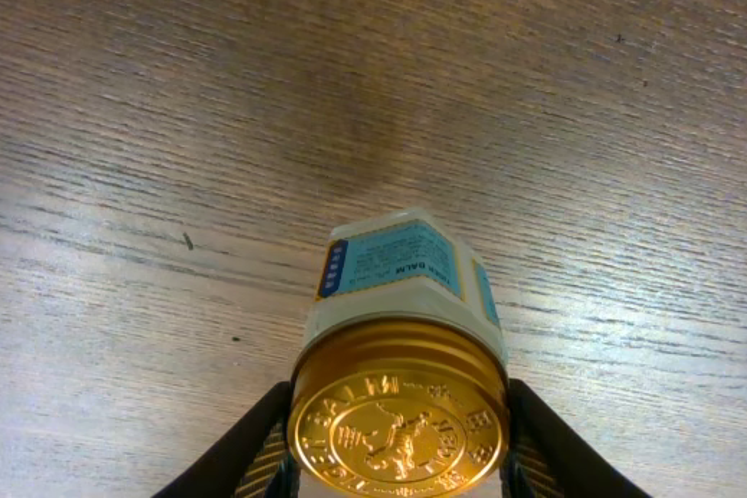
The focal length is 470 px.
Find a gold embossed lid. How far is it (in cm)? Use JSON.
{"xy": [397, 423], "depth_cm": 7.9}
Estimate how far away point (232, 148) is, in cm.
13.3
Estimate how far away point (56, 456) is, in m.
0.214
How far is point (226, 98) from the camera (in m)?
0.125
